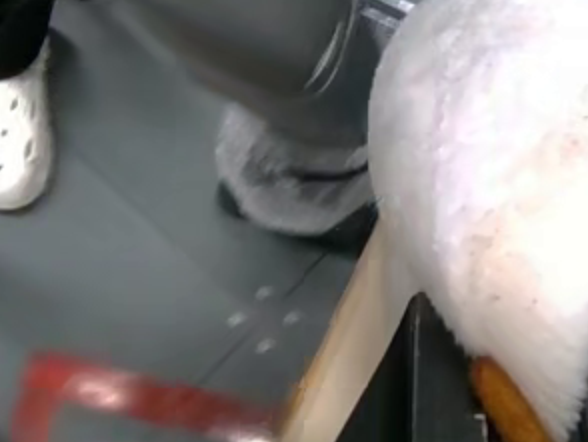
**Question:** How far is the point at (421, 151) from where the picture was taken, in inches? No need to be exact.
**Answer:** approximately 3 inches

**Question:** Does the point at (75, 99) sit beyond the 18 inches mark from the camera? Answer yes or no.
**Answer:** yes

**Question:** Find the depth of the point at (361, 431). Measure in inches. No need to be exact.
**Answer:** approximately 3 inches

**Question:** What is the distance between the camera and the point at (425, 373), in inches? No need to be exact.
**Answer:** approximately 3 inches

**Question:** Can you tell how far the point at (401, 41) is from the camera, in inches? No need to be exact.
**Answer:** approximately 4 inches

